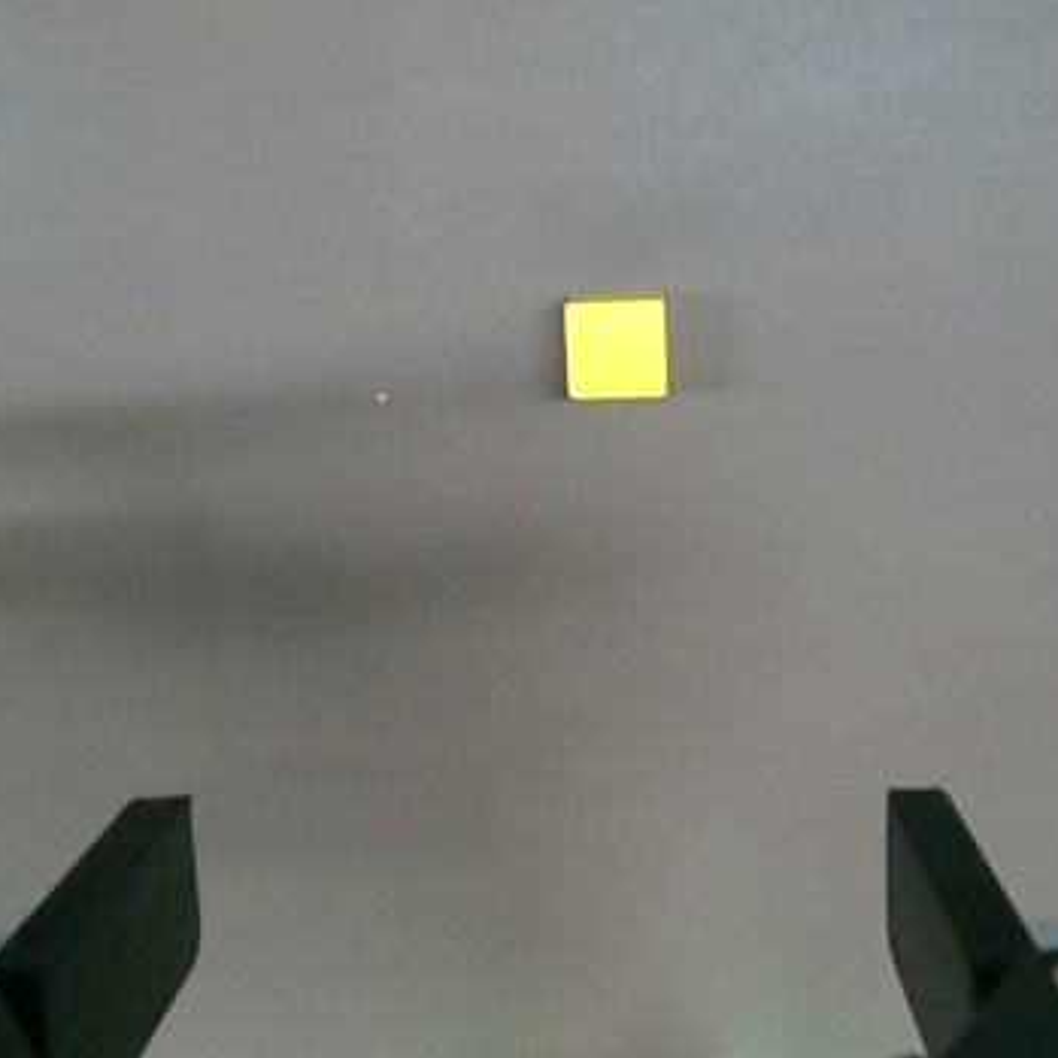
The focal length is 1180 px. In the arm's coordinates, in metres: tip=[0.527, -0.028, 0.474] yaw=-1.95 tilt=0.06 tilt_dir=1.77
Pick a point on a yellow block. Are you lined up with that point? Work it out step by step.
Yellow block: pixel (616, 334)
Where the gripper would land: (633, 379)
Error right in the image ≈ -0.008 m
Error up in the image ≈ 0.023 m
Image right, in the arm's axes = (cos(yaw), sin(yaw)) = (cos(-1.95), sin(-1.95)) = (-0.370, -0.929)
Image up, in the arm's axes = (-sin(yaw), cos(yaw)) = (0.929, -0.370)
Move = error right · image right + error up · image up = -0.008 · (-0.370, -0.929) + 0.023 · (0.929, -0.370) = (0.024, -0.001) m
New position = tip + move = (0.527, -0.028) + (0.024, -0.001) = (0.551, -0.029) m
Distance to move = √(0.024² + (-0.001)²) = 0.024 m
Lined up (within 0.02 m)? 0.024 ≥ 0.02, so no
